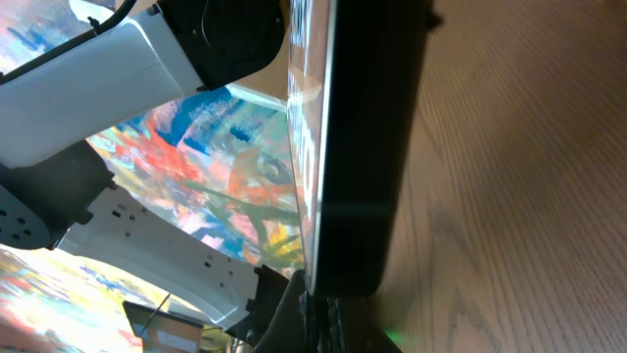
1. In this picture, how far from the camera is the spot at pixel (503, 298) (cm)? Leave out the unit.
22.8
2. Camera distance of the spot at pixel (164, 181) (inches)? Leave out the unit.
42.4
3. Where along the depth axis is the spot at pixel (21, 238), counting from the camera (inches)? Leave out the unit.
10.2
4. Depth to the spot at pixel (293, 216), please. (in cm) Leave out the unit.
114.1
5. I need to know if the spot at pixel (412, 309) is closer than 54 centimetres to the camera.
yes
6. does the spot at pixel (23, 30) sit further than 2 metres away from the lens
no
